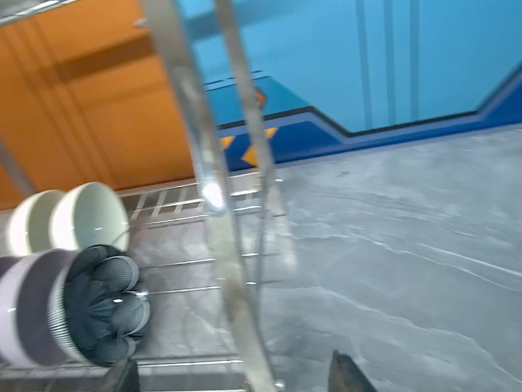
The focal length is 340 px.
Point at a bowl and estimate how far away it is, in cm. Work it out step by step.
Location: (89, 219)
Edges: (51, 215), (127, 216)
Apparent span = √((127 - 51)² + (216 - 215)²) = 76 px
Physical span ≈ 11.3 cm
Depth = focal length · physical span / apparent span = 340 · 11.3 / 76 = 50.6 cm
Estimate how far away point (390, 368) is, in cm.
30.9
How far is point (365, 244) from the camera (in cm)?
42.4
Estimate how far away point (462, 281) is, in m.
0.355
